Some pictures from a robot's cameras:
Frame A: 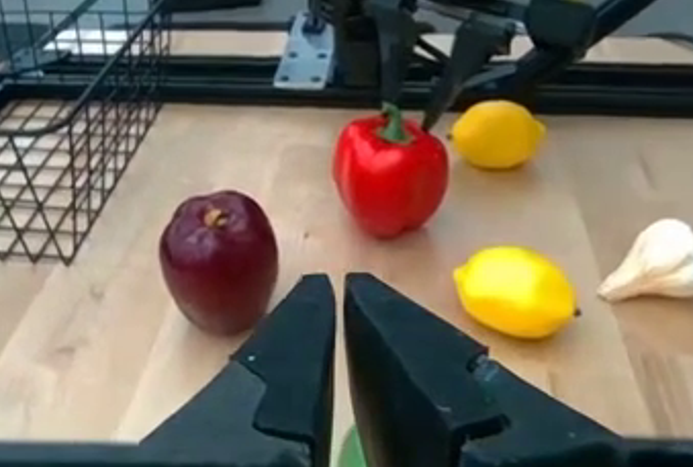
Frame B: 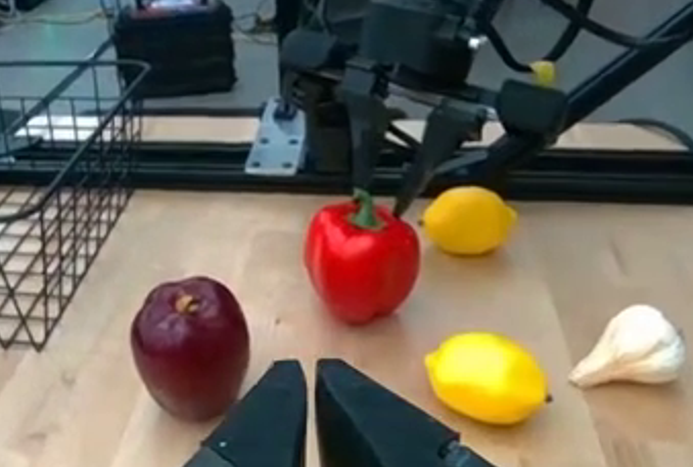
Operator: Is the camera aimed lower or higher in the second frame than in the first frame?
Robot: higher
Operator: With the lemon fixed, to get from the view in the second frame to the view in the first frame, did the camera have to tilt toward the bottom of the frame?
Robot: yes
